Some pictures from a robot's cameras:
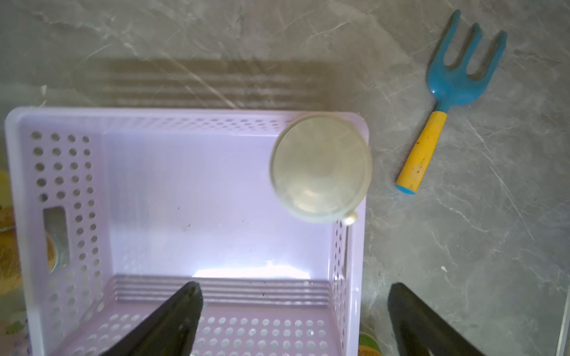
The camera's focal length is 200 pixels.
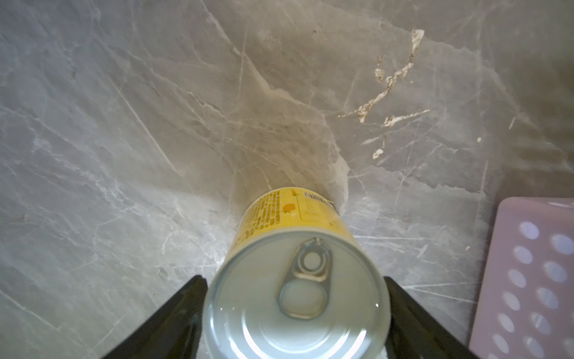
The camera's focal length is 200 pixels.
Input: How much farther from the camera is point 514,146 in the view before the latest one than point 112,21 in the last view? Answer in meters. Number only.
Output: 0.150
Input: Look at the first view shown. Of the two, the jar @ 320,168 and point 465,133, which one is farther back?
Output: point 465,133
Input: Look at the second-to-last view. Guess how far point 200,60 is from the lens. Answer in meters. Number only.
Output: 0.258
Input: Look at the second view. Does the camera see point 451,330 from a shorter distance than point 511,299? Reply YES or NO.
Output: NO.
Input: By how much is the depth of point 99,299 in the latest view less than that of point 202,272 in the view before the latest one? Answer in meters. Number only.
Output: 0.143
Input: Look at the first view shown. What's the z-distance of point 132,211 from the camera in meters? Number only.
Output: 0.278
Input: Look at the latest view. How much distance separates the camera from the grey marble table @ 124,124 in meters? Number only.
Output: 0.124
